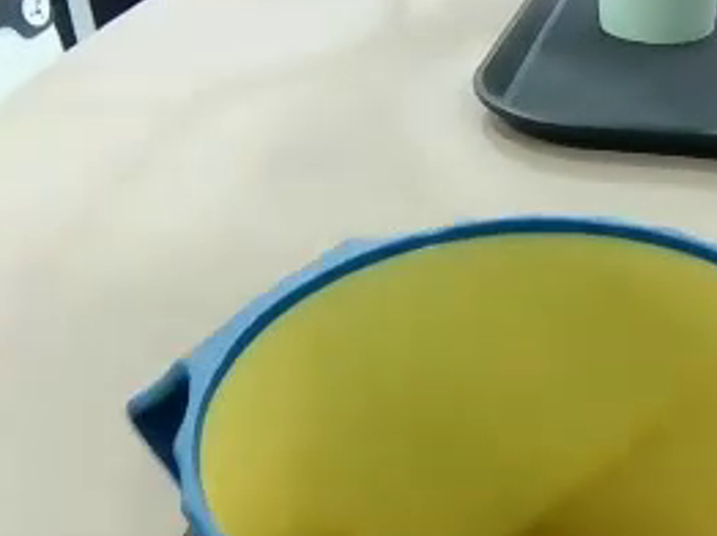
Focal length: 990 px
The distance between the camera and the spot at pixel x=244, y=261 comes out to 15.1 inches.
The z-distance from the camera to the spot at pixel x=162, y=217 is 16.8 inches.
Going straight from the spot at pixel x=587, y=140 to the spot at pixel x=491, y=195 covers 2.3 inches.
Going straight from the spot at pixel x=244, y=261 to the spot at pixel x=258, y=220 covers 1.2 inches.
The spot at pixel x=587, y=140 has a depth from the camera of 16.7 inches.
